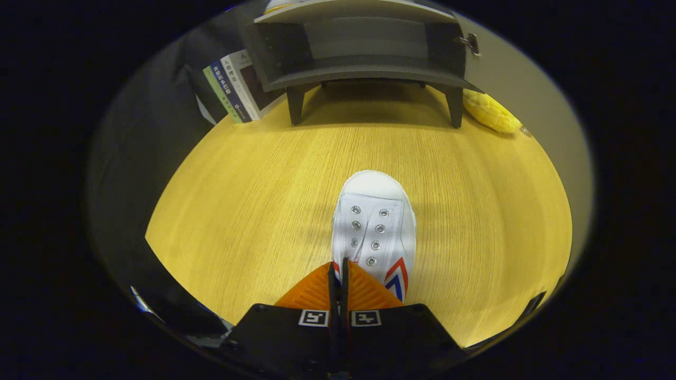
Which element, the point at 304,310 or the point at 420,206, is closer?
the point at 304,310

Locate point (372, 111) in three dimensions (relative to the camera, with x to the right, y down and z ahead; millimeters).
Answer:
(62, -209, 322)

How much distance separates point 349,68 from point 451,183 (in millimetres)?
256

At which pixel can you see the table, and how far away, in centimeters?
[253, 211], 23.1 centimeters

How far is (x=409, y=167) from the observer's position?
0.233 metres

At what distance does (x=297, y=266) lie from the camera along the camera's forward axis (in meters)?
0.183

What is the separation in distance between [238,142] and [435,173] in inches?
16.33

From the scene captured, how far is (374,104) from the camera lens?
33.5 centimetres

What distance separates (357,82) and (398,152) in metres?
0.382

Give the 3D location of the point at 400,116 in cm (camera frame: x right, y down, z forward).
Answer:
(11.5, -18.5, 29.8)

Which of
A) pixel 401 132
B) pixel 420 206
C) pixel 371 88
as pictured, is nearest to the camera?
pixel 420 206

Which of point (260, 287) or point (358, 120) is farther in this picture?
point (358, 120)

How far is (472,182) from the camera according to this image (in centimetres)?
19.9

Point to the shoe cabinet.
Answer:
[364,47]

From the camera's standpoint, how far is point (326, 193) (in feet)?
0.759

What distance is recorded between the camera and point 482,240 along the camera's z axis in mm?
157

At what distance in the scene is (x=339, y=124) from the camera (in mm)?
312

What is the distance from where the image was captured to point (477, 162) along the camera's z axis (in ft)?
0.699

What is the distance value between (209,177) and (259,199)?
176 mm
